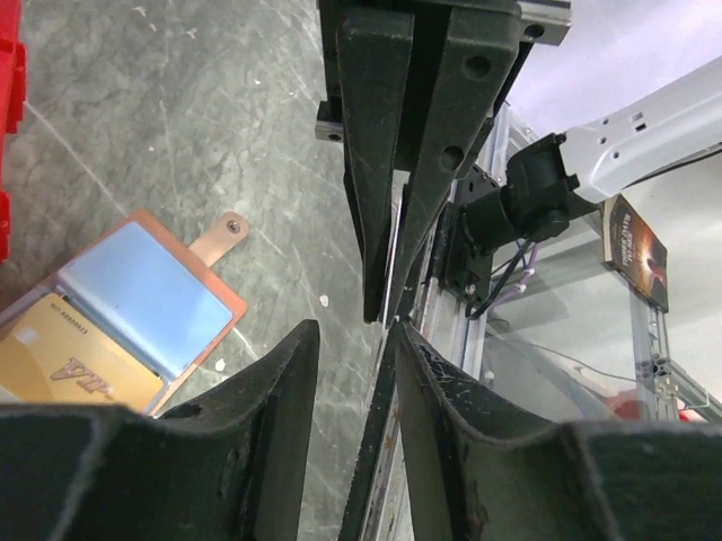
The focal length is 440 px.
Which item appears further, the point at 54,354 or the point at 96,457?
the point at 54,354

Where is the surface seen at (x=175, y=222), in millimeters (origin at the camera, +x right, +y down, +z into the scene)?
(-137, -38, 328)

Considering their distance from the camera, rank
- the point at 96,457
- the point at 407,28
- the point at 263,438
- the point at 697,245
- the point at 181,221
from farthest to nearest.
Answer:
1. the point at 697,245
2. the point at 181,221
3. the point at 407,28
4. the point at 263,438
5. the point at 96,457

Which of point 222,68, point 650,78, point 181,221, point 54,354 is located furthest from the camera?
point 650,78

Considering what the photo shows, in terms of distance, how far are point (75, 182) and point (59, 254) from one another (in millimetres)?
53

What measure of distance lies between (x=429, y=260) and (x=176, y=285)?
27.7 cm

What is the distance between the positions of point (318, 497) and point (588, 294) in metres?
0.616

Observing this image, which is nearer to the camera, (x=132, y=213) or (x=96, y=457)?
(x=96, y=457)

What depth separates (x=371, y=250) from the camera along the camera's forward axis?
177 millimetres

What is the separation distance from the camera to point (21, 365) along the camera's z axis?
9.16 inches

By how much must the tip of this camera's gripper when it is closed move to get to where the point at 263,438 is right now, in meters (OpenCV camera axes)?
(-0.015, 0.006, -0.084)

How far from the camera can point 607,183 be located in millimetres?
384

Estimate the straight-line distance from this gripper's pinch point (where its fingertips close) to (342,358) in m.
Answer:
0.235

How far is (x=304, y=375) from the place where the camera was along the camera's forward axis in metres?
0.105

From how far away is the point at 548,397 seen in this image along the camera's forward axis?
581mm

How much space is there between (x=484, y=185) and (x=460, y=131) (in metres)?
0.447

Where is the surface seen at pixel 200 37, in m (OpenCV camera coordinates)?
(-0.143, -0.212, 0.393)

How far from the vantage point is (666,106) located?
13.56 inches

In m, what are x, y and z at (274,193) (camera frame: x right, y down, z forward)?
(-0.075, -0.070, 0.389)

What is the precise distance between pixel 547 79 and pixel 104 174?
624mm

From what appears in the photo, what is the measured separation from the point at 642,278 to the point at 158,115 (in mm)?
827

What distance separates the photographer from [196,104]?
370 mm

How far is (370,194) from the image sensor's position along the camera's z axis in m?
0.165

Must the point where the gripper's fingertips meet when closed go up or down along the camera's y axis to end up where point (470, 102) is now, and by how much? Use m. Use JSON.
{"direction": "up", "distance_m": 0.073}

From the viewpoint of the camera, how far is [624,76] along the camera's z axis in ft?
2.053

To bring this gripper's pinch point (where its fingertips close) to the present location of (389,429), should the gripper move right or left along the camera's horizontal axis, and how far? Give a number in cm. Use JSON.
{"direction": "right", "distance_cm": 2.5}

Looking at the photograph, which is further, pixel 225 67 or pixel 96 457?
pixel 225 67
